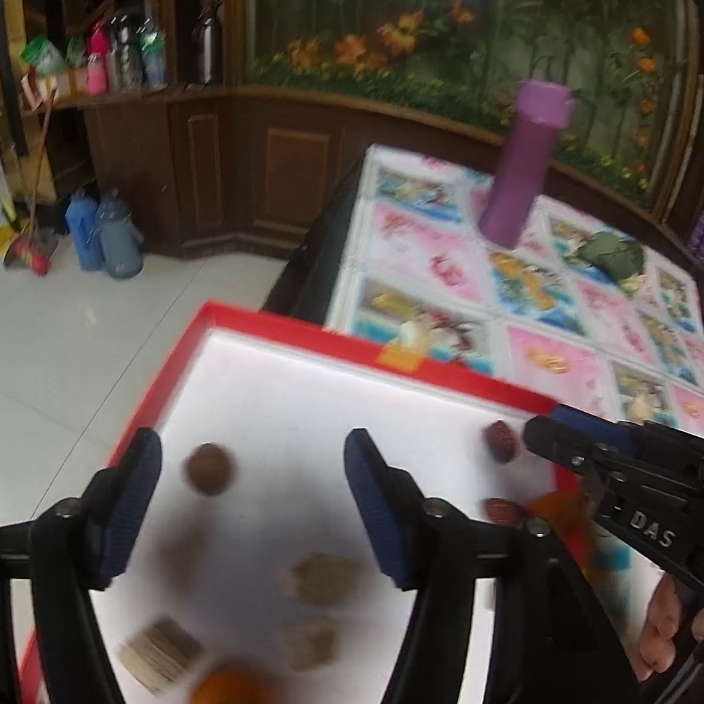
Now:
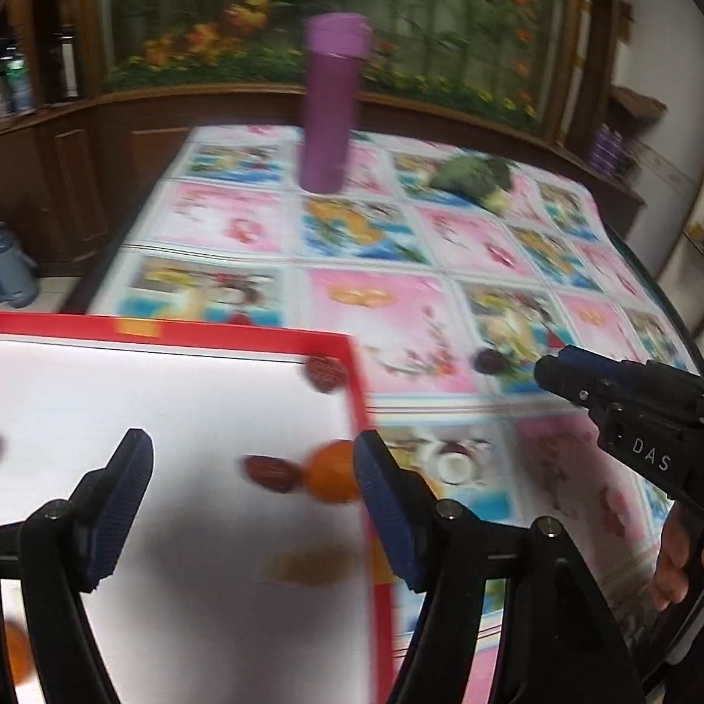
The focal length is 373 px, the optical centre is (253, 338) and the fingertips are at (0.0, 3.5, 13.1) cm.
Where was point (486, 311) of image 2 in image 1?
[625, 392]
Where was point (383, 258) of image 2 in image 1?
[557, 325]
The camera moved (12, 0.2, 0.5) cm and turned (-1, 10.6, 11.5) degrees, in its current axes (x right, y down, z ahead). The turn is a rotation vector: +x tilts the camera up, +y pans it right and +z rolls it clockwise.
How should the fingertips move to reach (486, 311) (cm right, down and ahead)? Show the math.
In image 1: (625, 392)
Lens distortion: too large to triangulate
Estimated depth ≈ 28.5 cm
Right of the camera ≈ 20.8 cm
Down from the camera ≈ -2.4 cm
From the fingertips = (right, down, depth) - fingertips = (20.8, -2.4, 28.5) - (0.0, 3.5, 13.1) = (20.8, -5.9, 15.4) cm
Between the fingers? no
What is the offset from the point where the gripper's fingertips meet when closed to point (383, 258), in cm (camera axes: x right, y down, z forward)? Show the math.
In image 1: (557, 325)
Lens distortion: too large to triangulate
Estimated depth ≈ 33.3 cm
Right of the camera ≈ 12.4 cm
Down from the camera ≈ -7.7 cm
From the fingertips = (right, down, depth) - fingertips = (12.4, -7.7, 33.3) - (0.0, 3.5, 13.1) = (12.4, -11.2, 20.2) cm
Between the fingers? no
